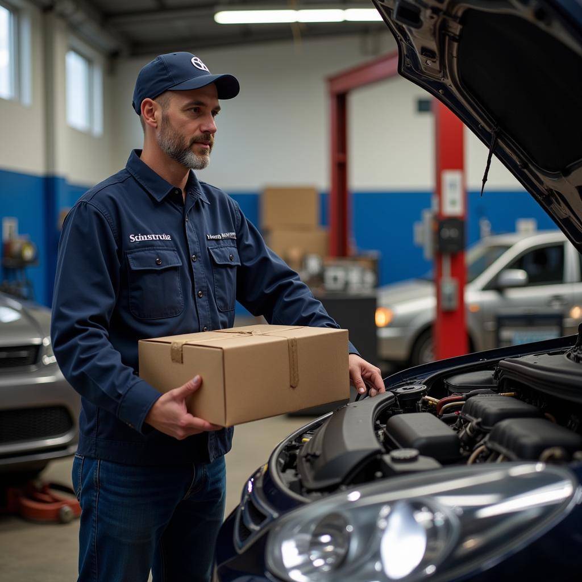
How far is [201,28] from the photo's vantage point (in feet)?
38.7

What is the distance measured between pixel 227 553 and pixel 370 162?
37.5ft

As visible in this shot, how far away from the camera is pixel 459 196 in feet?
18.3

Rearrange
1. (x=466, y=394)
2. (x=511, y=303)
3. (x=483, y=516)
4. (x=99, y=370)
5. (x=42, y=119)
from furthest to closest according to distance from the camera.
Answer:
(x=42, y=119)
(x=511, y=303)
(x=466, y=394)
(x=99, y=370)
(x=483, y=516)

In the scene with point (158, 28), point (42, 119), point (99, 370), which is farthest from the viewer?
point (158, 28)

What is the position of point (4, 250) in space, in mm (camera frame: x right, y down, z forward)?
(-3308, -470, 8172)

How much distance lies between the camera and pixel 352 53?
1242cm

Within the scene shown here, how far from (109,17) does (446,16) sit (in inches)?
411

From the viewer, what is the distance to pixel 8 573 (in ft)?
9.29

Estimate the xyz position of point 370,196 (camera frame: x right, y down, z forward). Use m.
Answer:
(1.40, -1.64, 12.35)

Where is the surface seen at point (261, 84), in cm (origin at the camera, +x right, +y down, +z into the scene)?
(-52, -361, 1236)

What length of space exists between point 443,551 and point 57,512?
2710 mm

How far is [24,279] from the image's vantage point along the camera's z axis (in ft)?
27.4

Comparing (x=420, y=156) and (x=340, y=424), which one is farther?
(x=420, y=156)

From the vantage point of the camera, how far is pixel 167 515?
1.72 meters

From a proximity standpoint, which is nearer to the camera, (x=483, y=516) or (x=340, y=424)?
(x=483, y=516)

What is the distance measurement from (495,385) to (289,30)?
37.4ft

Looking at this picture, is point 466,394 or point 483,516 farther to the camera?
point 466,394

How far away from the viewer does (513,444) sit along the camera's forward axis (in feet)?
4.47

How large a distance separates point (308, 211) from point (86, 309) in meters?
9.85

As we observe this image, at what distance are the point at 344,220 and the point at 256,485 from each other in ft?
22.6

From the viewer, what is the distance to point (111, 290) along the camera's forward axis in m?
1.63

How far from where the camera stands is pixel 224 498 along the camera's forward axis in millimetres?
1900
